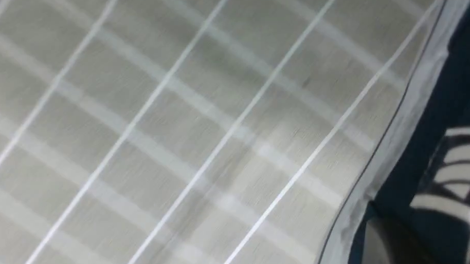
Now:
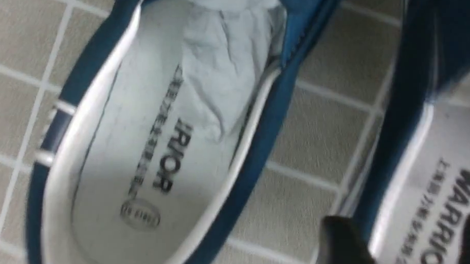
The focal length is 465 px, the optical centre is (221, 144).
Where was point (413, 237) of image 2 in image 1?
out of view
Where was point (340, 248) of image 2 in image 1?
on the gripper
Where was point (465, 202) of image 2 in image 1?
out of view
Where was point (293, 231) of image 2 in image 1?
out of view
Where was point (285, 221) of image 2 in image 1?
out of view
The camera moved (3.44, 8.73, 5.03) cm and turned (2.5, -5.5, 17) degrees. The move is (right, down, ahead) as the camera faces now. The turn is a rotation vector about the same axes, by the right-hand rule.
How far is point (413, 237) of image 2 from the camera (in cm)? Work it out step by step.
Same point in image 1: out of view, so can't triangulate
Estimated depth: about 20.9 cm
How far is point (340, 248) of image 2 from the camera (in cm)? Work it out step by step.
Same point in image 1: it moves with the camera, so can't triangulate
Estimated depth: about 9.8 cm
